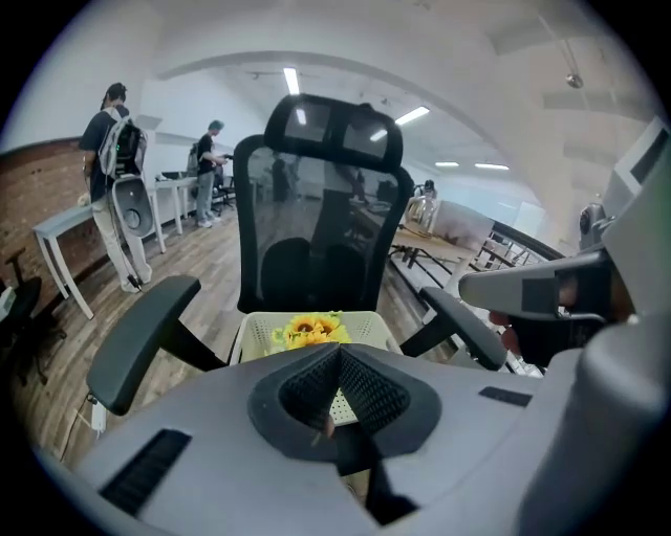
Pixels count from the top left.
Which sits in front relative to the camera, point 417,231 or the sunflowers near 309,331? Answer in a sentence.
The sunflowers near 309,331 sit closer.
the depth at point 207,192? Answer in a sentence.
Its depth is about 2047 mm.
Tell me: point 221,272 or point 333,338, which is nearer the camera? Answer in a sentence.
Point 333,338 is closer.
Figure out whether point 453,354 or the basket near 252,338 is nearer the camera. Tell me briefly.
Going with the basket near 252,338.
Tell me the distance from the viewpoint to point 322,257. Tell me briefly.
Somewhere near 463 mm.
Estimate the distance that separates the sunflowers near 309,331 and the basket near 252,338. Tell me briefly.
Straight line: 157 mm.
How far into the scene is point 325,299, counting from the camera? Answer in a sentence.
I'd estimate 507 mm.
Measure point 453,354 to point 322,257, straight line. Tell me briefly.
1324 mm or so.
